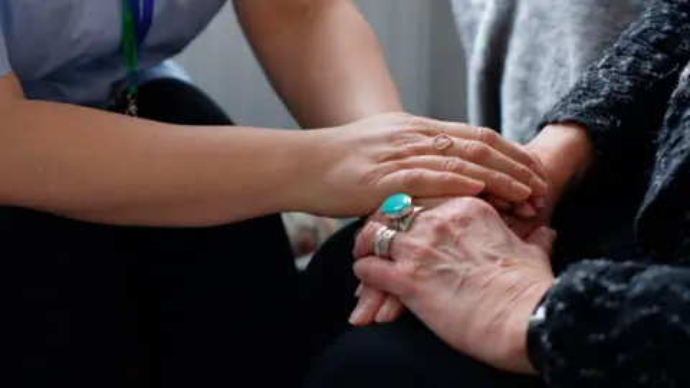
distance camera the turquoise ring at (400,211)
Around 1026 millimetres
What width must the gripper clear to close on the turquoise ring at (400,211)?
Around 21 millimetres
